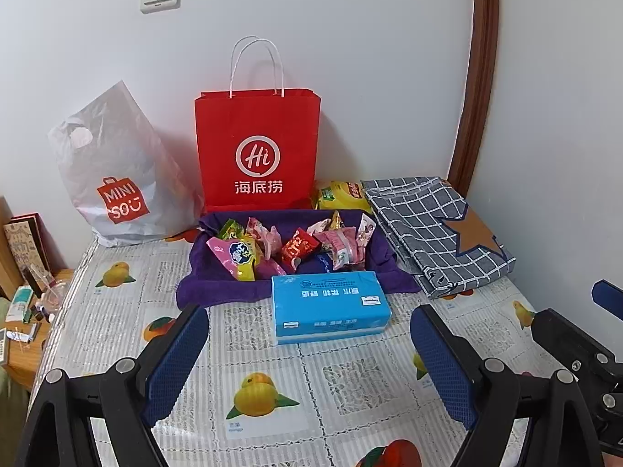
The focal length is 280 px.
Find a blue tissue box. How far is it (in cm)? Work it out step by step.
Position in the image: (331, 306)
Edges: (273, 310), (386, 301)
Span in pixels = √((386 - 273)² + (310 - 301)²) = 113 px
Physical span ≈ 15.2 cm
Distance from the camera = focal length × physical span / span in pixels = 280 × 15.2 / 113 = 37.7 cm
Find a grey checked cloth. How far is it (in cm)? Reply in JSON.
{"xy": [409, 207], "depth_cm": 63.5}
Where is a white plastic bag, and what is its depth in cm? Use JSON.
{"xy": [120, 176], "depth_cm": 40.9}
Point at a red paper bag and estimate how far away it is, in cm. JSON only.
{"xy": [257, 139], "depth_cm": 49.4}
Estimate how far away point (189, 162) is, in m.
0.599
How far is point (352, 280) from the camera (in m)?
0.395
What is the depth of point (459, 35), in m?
0.541
